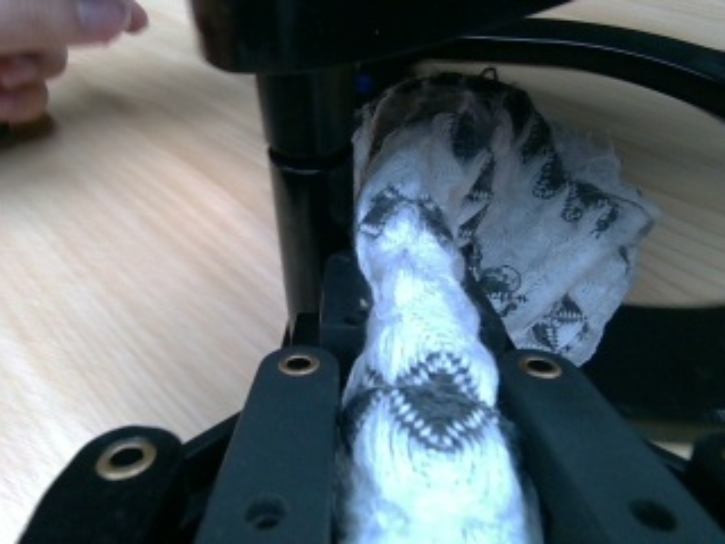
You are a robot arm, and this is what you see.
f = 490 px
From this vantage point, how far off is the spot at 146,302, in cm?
16.2 cm
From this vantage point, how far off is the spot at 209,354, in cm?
14.8 cm
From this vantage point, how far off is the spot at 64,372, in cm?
14.2 cm
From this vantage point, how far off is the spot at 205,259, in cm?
17.6 cm
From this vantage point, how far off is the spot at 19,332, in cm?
15.2 cm
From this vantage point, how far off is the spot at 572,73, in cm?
28.1 cm
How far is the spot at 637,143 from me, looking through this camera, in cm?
23.2 cm
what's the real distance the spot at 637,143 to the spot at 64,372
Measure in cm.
25.1 cm
